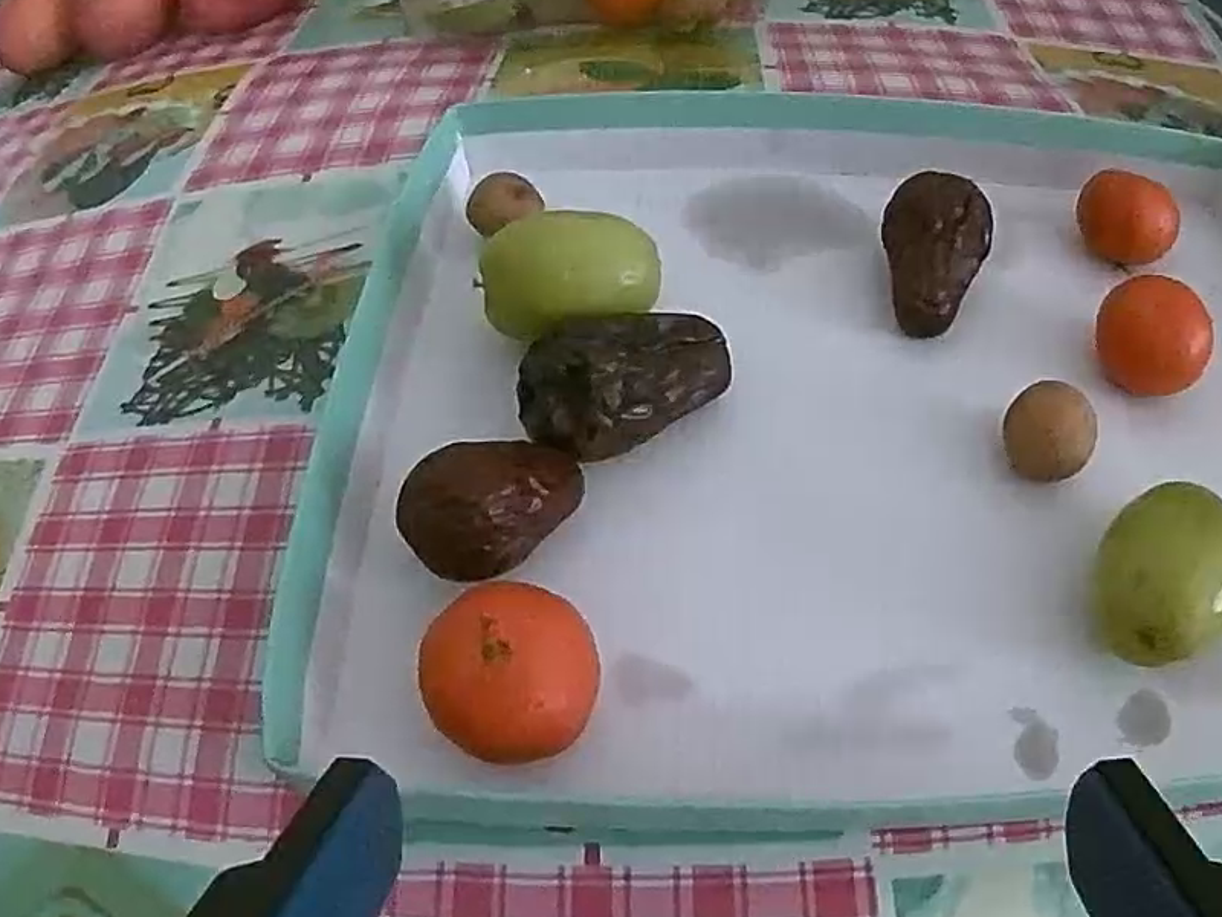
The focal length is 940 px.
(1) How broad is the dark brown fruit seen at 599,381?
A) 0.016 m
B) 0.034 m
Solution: B
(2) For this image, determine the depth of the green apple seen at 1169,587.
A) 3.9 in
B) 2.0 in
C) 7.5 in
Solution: C
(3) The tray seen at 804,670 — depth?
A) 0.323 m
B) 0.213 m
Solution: B
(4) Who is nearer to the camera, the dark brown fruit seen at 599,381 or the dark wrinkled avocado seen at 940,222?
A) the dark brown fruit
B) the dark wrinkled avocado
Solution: A
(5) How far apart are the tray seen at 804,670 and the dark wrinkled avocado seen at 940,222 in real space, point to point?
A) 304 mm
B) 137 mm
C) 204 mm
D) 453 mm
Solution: B
